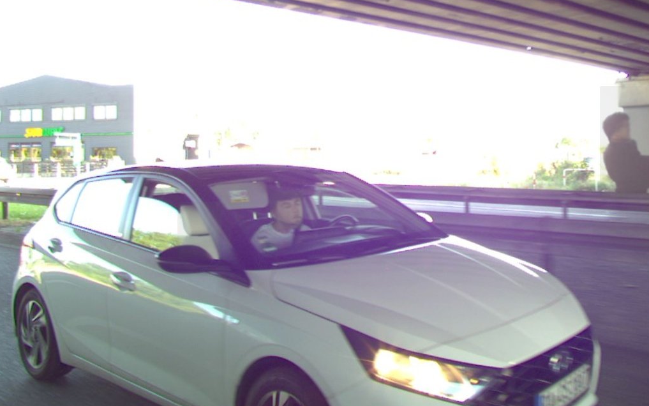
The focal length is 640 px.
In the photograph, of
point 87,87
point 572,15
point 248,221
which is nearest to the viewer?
point 248,221

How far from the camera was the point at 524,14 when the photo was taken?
50.3ft

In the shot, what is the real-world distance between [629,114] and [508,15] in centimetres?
1128

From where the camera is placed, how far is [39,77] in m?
56.5

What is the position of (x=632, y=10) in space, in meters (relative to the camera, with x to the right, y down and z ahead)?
(7.56, -4.56, 14.71)

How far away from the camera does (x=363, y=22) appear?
16.4m

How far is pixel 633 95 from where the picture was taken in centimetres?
2386

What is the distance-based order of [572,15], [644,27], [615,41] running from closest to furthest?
[572,15] < [644,27] < [615,41]

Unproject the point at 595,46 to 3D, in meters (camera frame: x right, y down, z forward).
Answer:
(8.62, -4.81, 19.29)

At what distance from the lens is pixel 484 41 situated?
18.8 metres

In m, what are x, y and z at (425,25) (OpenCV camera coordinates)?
(2.72, -4.62, 16.60)

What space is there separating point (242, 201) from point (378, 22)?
13.4m

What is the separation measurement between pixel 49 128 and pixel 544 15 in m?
49.6

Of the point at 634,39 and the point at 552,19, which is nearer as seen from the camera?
the point at 552,19

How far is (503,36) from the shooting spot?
1805 centimetres

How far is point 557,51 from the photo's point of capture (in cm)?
2003

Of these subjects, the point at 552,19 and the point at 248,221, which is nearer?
the point at 248,221

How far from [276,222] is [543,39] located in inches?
679

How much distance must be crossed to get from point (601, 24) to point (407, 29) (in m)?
5.23

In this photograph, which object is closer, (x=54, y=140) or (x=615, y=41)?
(x=615, y=41)

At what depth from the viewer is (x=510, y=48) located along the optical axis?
19.9 m

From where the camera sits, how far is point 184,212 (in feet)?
13.5

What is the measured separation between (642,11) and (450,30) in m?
4.97
